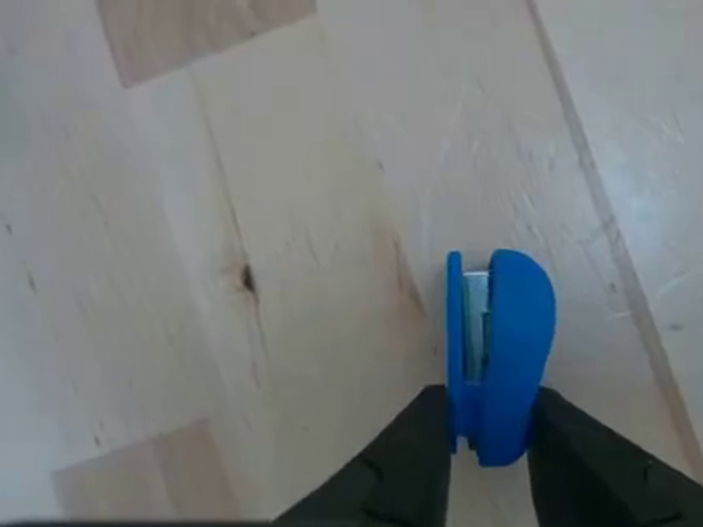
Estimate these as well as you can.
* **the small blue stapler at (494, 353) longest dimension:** 39 millimetres.
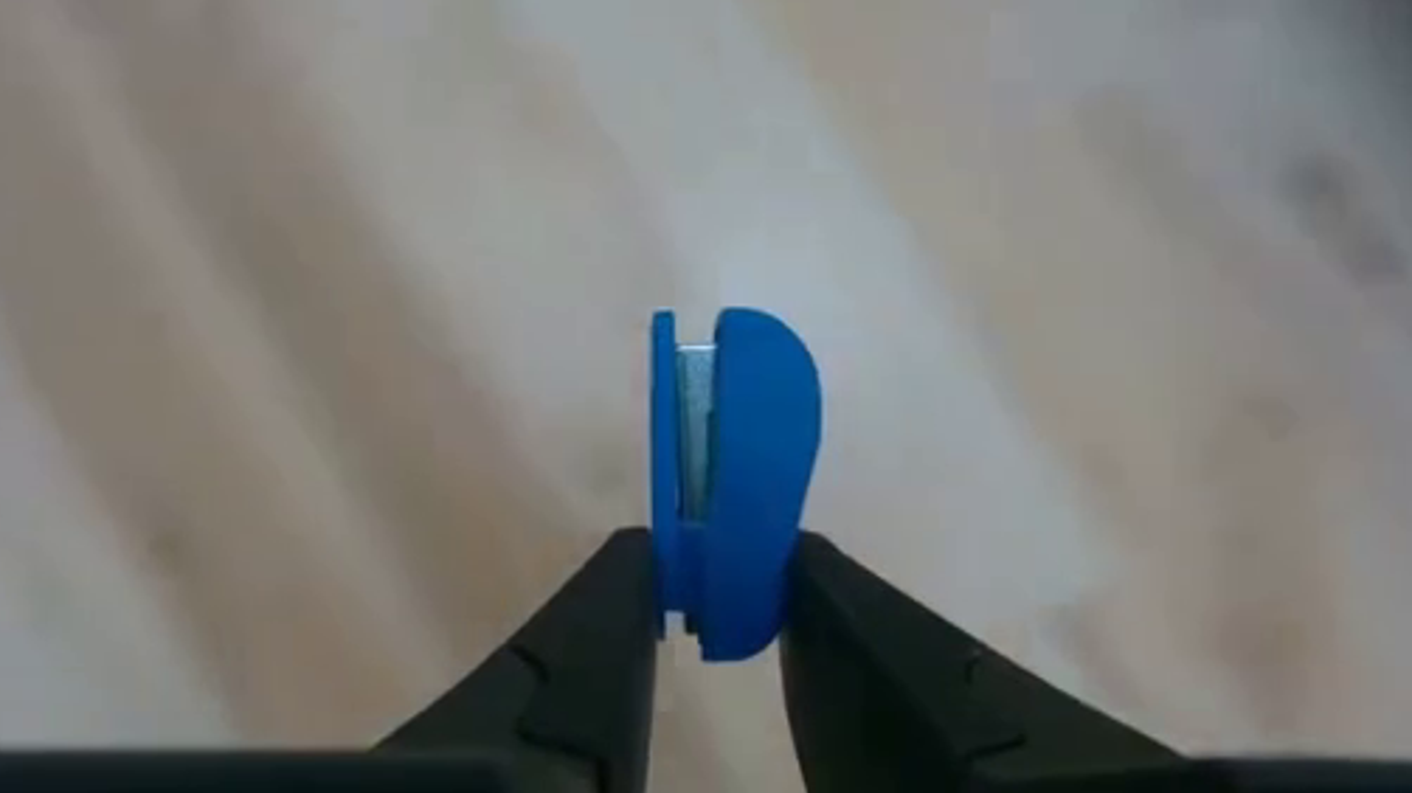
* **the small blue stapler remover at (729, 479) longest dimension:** 39 millimetres.
